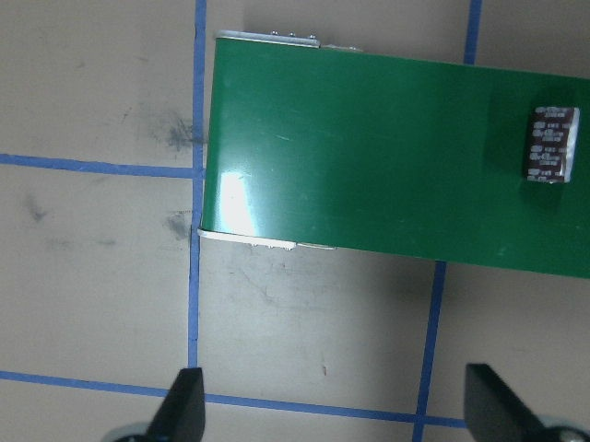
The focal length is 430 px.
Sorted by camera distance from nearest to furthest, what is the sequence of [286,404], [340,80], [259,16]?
[340,80] → [259,16] → [286,404]

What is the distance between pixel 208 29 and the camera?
38.7cm

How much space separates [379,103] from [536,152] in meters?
0.12

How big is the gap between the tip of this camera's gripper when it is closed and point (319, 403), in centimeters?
31.4

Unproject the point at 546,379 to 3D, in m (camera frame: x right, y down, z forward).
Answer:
(0.246, 0.159, 0.423)

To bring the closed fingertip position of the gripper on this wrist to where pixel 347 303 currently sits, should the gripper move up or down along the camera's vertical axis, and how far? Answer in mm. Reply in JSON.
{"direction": "down", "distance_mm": 24}

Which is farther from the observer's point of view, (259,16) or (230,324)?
(230,324)

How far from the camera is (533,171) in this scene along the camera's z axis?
1.052 ft

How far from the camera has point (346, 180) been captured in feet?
1.10

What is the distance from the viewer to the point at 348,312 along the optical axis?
42.5 centimetres

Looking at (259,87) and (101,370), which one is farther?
(101,370)

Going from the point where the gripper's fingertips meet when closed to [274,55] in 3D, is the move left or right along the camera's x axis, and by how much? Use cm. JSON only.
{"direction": "left", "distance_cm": 3.0}

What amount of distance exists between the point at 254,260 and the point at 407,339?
172 millimetres

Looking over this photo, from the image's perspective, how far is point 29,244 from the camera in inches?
17.11

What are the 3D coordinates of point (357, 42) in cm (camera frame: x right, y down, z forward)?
(5.2, -15.9, 38.1)

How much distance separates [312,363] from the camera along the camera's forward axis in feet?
1.43

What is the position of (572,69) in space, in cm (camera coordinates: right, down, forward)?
(24.0, -13.3, 37.3)

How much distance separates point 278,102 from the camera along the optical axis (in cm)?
32.8

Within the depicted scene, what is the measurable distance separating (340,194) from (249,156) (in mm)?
78

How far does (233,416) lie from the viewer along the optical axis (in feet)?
1.49

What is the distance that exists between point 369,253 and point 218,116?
0.19m

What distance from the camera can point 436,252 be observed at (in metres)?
0.34

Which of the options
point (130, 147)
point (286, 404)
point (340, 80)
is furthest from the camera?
point (286, 404)

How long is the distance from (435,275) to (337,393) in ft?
0.52

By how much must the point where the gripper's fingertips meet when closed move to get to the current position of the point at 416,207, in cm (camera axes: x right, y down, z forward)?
(8.0, -6.8, 17.3)

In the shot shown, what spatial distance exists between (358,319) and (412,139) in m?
0.19

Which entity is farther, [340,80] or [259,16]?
[259,16]
